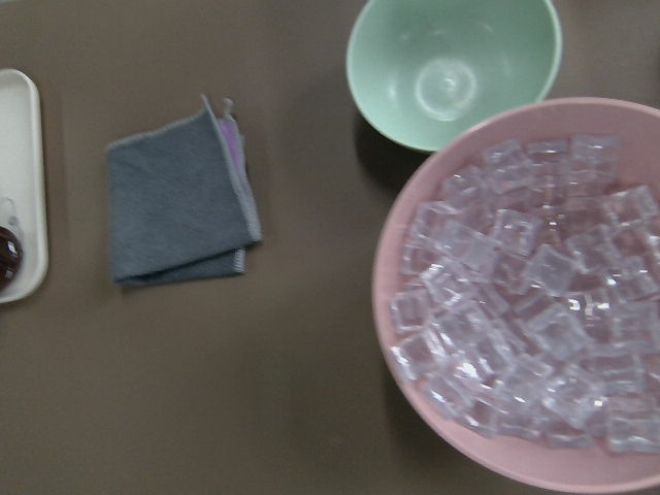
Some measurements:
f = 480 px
### Camera-to-pixel x=155, y=150 range? Measure in mm.
About 420 mm.

### So how far away from us is pixel x=328, y=373 in this picture? Measure in mm.
About 372 mm.

### How far is it from pixel x=328, y=373 over to pixel x=155, y=150? Measure in mm.
About 244 mm.

### Guess how far pixel x=281, y=209 is from the lens. Measure in mm.
About 397 mm.

